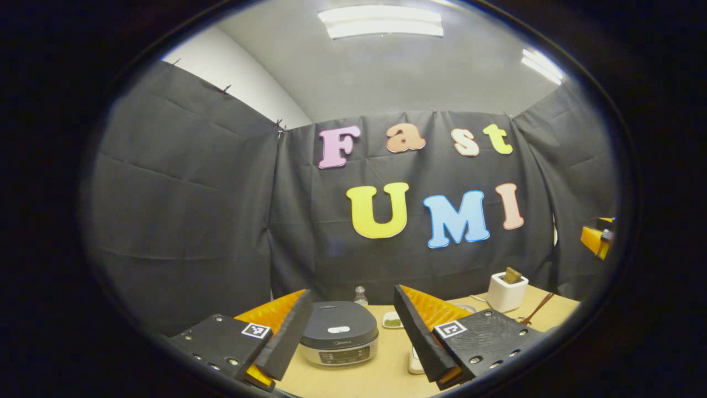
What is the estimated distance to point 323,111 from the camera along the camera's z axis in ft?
9.181

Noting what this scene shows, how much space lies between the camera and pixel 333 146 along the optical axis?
3.793 ft

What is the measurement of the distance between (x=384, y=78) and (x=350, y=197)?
2190 mm

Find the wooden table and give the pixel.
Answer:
(386, 360)

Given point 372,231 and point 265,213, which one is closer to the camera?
point 372,231

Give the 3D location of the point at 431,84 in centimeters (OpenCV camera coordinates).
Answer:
(113.2, -192.7, 184.7)

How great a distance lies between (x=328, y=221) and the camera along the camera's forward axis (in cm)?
100.7

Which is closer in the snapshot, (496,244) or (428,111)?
(496,244)

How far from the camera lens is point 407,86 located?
6.550 feet

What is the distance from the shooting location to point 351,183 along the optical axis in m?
1.044

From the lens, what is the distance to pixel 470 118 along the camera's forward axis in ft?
3.250

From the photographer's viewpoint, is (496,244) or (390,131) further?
(390,131)

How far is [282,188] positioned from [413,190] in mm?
841

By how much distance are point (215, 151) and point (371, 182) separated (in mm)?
941

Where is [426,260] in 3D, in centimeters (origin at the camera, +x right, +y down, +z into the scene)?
(38.9, 36.2, 84.5)

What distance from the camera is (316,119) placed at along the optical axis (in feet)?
9.999

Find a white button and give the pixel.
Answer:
(337, 329)

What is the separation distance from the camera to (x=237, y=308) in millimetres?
620

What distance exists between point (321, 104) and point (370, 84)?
952 mm
